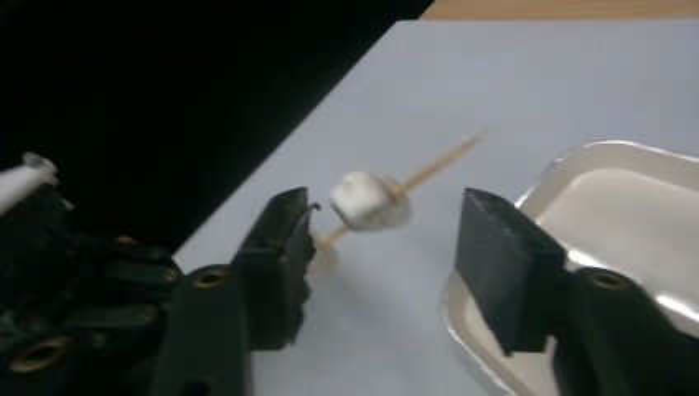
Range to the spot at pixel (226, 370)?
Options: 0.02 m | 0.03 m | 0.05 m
0.05 m
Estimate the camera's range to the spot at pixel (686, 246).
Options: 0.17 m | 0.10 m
0.17 m
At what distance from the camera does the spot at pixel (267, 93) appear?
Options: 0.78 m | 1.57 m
0.78 m
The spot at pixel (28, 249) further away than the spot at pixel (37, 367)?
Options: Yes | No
Yes
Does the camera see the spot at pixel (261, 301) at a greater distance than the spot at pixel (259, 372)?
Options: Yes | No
No
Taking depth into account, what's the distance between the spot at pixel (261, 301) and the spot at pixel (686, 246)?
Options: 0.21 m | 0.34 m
0.21 m
